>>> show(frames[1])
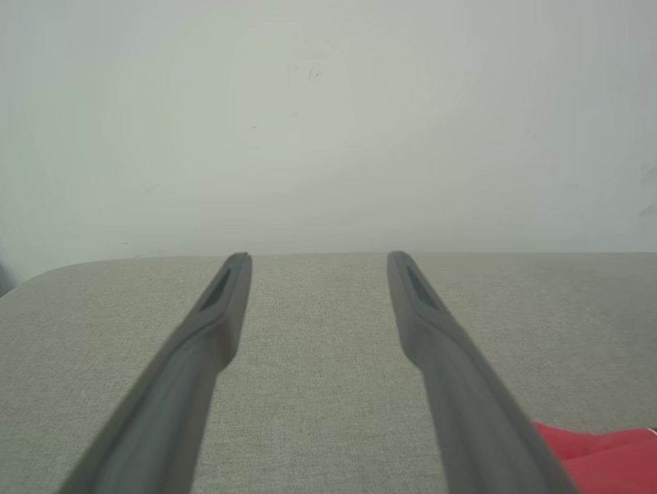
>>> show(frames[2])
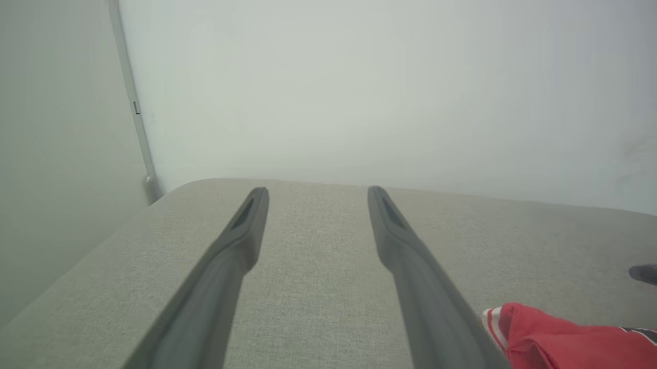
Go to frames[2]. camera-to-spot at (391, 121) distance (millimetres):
660
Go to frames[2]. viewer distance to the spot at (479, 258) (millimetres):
326
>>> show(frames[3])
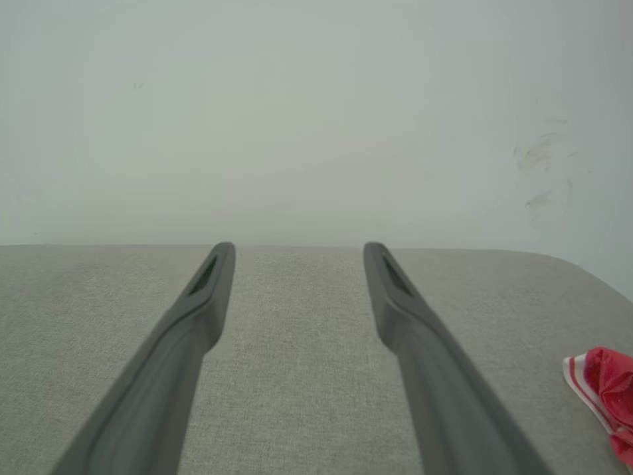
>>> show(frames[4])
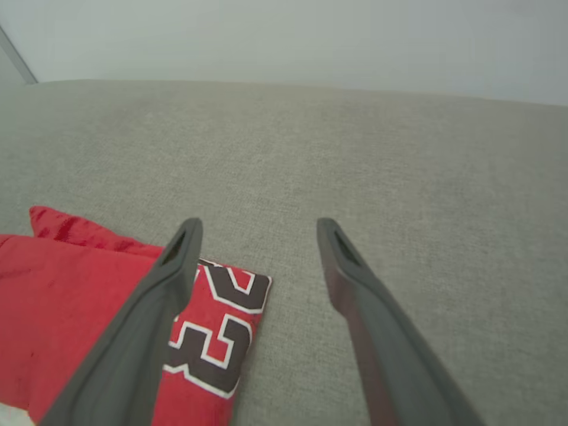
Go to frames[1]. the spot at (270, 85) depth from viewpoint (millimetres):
578
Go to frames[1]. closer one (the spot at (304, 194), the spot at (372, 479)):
spot at (372, 479)
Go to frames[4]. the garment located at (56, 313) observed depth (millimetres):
178
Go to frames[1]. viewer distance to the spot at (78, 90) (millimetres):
562
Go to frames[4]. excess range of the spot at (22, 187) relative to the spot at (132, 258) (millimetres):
87
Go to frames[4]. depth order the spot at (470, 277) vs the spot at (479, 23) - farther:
spot at (479, 23)
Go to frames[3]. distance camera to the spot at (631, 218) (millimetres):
614
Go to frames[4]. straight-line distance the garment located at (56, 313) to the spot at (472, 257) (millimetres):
300
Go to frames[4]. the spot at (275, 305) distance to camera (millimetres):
208
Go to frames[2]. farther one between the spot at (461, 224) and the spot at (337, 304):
spot at (461, 224)
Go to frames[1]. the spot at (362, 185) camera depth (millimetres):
660
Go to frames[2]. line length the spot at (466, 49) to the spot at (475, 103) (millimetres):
133
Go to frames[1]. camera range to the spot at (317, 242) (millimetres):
706
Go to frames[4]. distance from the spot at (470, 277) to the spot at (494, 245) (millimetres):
38
